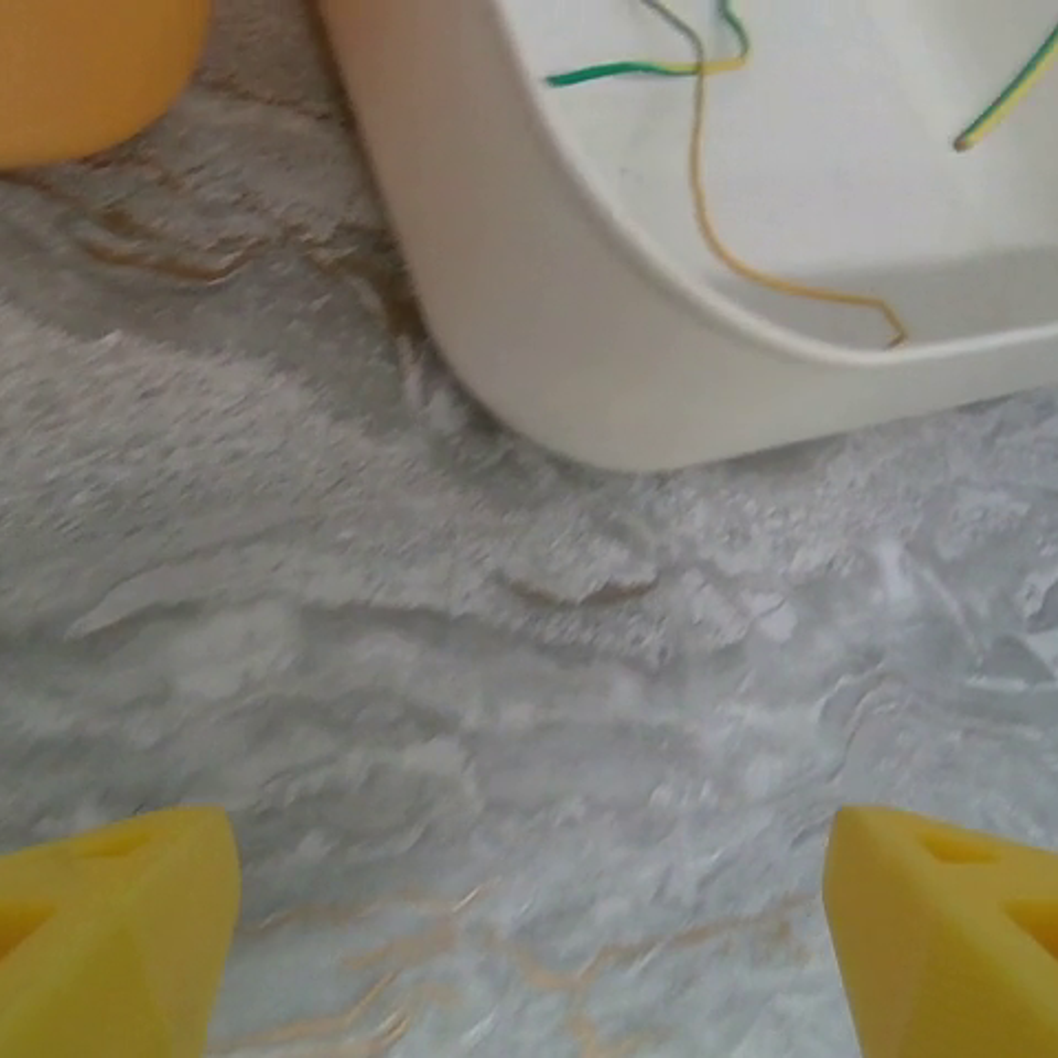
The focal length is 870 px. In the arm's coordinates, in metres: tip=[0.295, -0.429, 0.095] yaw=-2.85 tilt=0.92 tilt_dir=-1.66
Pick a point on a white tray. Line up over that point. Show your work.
White tray: at (1039, 254)
Spot straight below the gripper: (354, 864)
Offset right in the picture ≈ 0.225 m
Offset up in the picture ≈ 0.199 m
Picture right, in the arm's axes = (cos(yaw), sin(yaw)) = (cos(-2.85), sin(-2.85)) = (-0.958, -0.287)
Picture up, in the arm's axes = (-sin(yaw), cos(yaw)) = (0.287, -0.958)
Move = offset right × picture right + offset up × picture up = 0.225 × (-0.958, -0.287) + 0.199 × (0.287, -0.958) = (-0.158, -0.255) m
New position = tip + move = (0.295, -0.429) + (-0.158, -0.255) = (0.137, -0.684) m
Distance to move = √((-0.158)² + (-0.255)²) = 0.300 m
Lined up before the move (within 0.02 m)? 0.300 ≥ 0.02, so no
